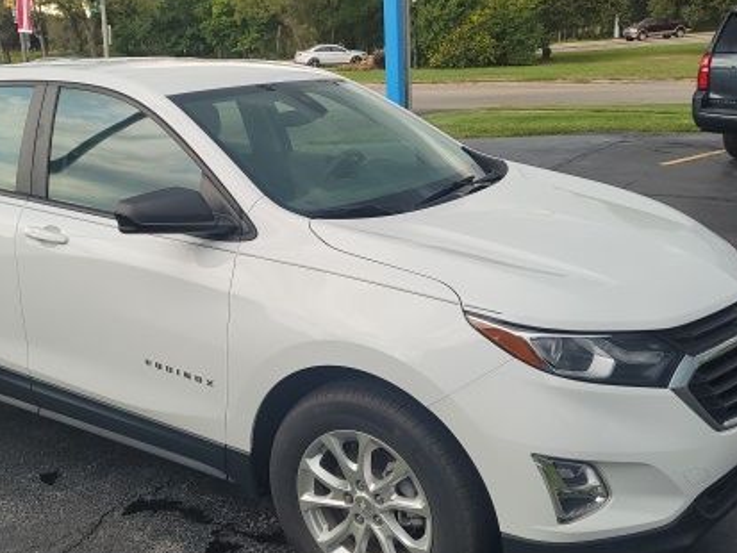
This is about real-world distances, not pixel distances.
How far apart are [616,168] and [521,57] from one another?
132 feet

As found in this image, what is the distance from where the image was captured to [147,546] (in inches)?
131

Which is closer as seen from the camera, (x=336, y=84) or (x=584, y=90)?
(x=336, y=84)

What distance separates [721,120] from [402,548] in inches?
342

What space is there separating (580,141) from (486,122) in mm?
3497

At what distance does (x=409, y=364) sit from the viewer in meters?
2.61

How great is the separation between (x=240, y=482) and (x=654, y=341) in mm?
1429

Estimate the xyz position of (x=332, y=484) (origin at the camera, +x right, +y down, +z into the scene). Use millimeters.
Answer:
(-111, 640, 2903)

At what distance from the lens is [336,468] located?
294cm

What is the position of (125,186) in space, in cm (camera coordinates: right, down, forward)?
(-89, -33, 338)

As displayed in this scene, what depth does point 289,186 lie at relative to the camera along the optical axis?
3209 millimetres

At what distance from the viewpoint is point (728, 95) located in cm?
1017

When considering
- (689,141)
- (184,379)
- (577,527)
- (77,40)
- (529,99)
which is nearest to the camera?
(577,527)

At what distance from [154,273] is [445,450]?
1182 mm

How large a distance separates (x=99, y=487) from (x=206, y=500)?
1.52 feet

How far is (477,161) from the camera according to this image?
4129 mm

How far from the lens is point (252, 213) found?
9.93ft

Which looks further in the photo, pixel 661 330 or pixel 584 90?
pixel 584 90

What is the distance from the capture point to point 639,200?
3.89m

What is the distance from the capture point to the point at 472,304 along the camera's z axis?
8.55ft

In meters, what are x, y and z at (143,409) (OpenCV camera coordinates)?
(-0.80, 0.47, 3.30)

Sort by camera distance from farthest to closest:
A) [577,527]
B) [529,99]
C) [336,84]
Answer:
[529,99] > [336,84] > [577,527]
